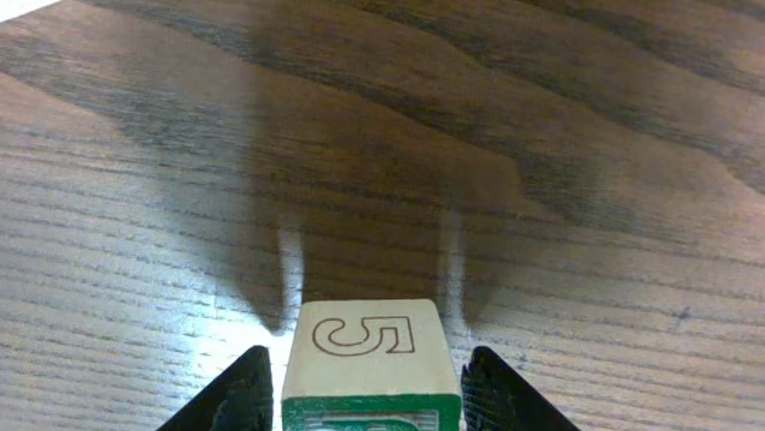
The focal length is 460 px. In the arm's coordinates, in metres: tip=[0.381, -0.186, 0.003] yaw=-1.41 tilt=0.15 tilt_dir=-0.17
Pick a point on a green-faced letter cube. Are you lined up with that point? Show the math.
Green-faced letter cube: at (364, 368)
Spot straight below the gripper: (360, 373)
Offset right in the image ≈ 0.001 m
Offset up in the image ≈ 0.010 m
Image right, in the arm's axes = (cos(yaw), sin(yaw)) = (cos(-1.41), sin(-1.41)) = (0.160, -0.987)
Image up, in the arm's axes = (-sin(yaw), cos(yaw)) = (0.987, 0.160)
Move = offset right * image right + offset up * image up = 0.001 * (0.160, -0.987) + 0.010 * (0.987, 0.160) = (0.010, 0.001) m
Goal = tip + move = (0.381, -0.186) + (0.010, 0.001) = (0.391, -0.185) m
Distance to move = sqrt(0.010^2 + 0.001^2) = 0.010 m
Lined up (within 0.02 m)? 0.010 < 0.02, so yes
